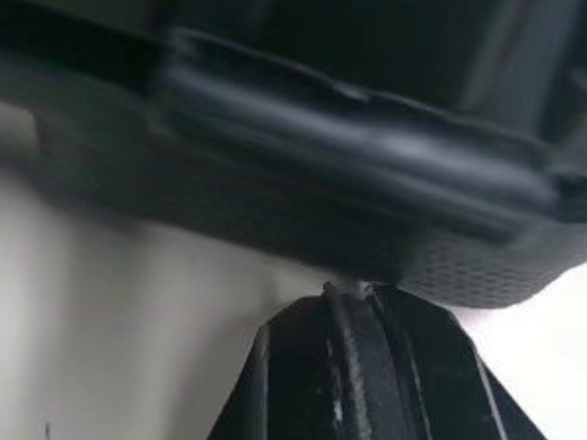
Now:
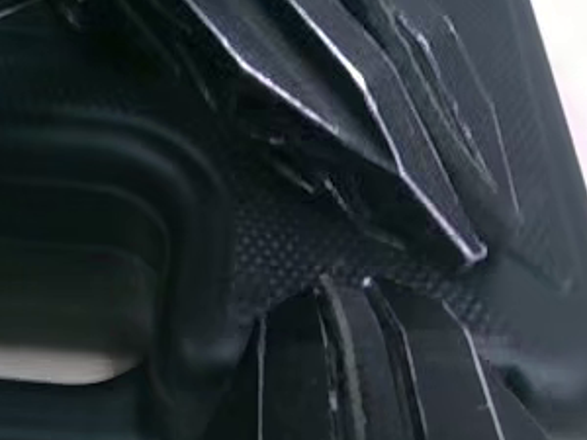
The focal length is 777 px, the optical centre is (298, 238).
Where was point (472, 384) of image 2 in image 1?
on the gripper
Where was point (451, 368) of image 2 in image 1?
on the gripper
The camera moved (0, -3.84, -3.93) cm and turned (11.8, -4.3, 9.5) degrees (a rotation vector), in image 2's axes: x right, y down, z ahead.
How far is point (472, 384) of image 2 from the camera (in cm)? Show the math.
In image 1: it moves with the camera, so can't triangulate
Depth: about 7.0 cm
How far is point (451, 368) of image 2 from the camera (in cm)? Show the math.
In image 1: it moves with the camera, so can't triangulate
Depth: about 7.1 cm
